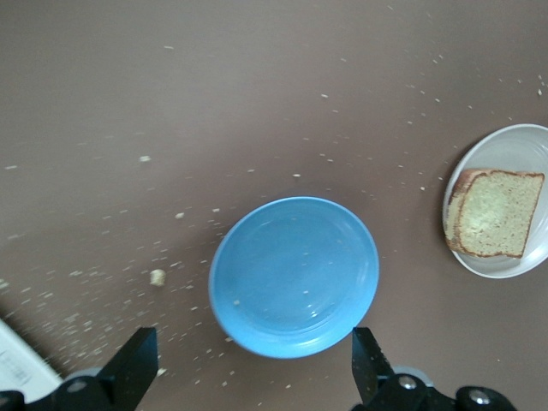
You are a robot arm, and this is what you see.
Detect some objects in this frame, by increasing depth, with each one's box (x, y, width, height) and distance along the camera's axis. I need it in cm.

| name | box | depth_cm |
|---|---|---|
| bread crumb | [150, 269, 16, 18] | 37.2 |
| blue plate | [209, 197, 169, 161] | 39.7 |
| bread slice | [444, 169, 101, 89] | 39.9 |
| white plate | [443, 124, 105, 154] | 42.0 |

